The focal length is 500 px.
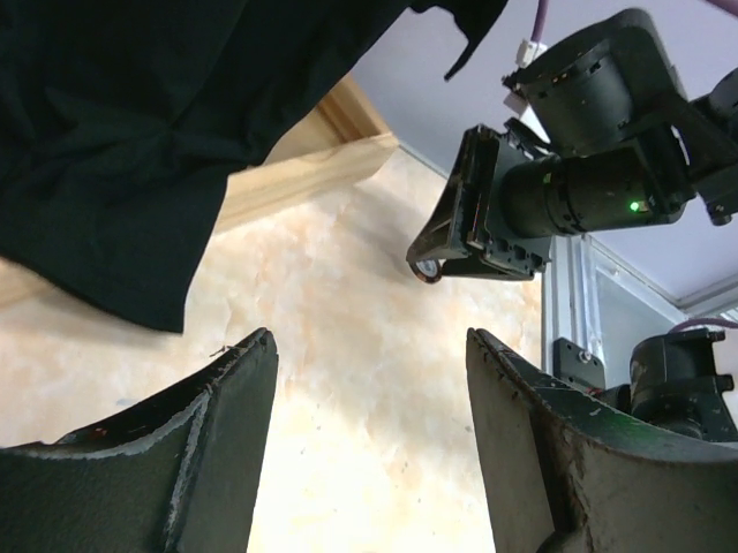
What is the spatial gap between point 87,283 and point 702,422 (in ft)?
1.390

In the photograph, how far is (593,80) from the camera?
0.836 feet

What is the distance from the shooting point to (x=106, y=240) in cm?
27.5

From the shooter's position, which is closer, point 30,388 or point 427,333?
point 30,388

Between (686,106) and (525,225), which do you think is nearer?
(686,106)

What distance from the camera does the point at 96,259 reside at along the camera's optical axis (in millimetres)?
270

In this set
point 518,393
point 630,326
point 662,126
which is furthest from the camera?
point 630,326

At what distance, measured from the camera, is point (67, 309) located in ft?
0.979

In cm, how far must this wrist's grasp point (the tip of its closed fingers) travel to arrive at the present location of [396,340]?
28.1

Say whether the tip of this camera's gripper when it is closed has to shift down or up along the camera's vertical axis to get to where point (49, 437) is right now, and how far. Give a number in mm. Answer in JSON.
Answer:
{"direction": "down", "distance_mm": 67}

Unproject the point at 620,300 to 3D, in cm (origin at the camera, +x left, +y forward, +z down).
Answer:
(-33.7, 66.3, 3.2)

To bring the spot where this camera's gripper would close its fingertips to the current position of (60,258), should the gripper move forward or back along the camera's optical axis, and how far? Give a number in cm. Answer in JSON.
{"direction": "forward", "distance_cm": 10.5}

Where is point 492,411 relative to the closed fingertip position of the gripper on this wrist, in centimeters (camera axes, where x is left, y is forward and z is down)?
(-2.9, -3.3, 1.2)

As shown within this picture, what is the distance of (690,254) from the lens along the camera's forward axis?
0.693 meters

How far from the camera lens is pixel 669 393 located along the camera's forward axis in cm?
37.8

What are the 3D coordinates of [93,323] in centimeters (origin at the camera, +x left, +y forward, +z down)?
(16.8, 30.3, 2.9)

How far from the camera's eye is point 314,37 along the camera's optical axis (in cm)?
35.1

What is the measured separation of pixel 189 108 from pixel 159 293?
0.443ft

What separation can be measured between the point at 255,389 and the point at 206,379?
0.021m

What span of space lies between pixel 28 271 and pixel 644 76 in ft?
1.072

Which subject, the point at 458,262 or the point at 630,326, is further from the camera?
the point at 630,326

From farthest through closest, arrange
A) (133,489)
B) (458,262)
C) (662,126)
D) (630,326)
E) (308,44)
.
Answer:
(630,326)
(458,262)
(308,44)
(662,126)
(133,489)

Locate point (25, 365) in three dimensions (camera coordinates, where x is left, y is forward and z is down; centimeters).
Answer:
(19.0, 27.4, 5.0)

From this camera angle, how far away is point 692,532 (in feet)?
0.164

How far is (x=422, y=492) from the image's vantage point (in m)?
0.370

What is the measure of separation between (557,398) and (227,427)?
0.209 feet

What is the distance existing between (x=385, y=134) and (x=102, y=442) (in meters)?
0.433
